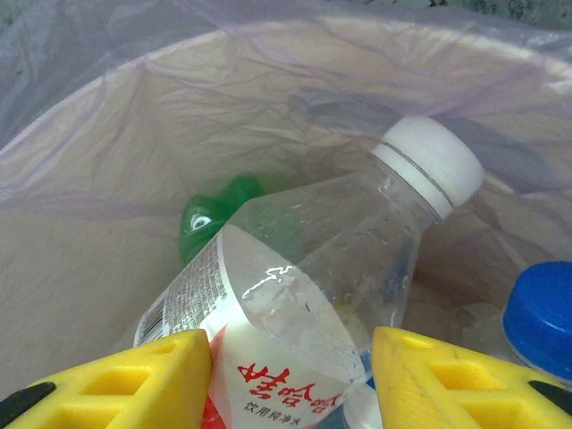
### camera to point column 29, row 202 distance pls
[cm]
13.1 cm

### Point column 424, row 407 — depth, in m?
0.060 m

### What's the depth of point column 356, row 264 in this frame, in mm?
103 mm

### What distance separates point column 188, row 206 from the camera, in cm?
17.9 cm

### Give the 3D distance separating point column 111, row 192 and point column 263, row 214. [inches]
3.2 in

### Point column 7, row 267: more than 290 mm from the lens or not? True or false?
False

